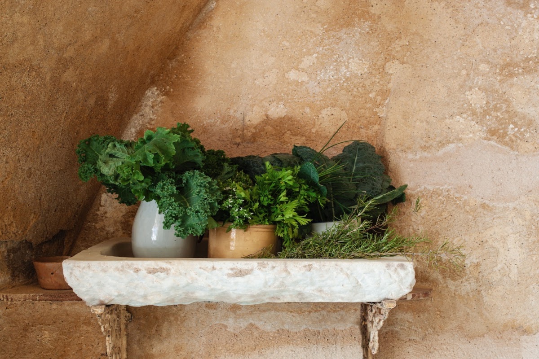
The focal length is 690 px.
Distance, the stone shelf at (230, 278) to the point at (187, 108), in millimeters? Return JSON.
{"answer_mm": 649}
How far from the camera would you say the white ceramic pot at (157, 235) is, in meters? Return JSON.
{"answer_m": 1.61}
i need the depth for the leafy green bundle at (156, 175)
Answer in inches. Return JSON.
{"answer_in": 61}
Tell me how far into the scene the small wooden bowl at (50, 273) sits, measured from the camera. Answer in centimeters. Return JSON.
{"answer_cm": 169}
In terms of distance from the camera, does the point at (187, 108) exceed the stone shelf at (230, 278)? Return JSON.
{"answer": true}
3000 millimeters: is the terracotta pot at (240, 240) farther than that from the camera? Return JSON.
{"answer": false}
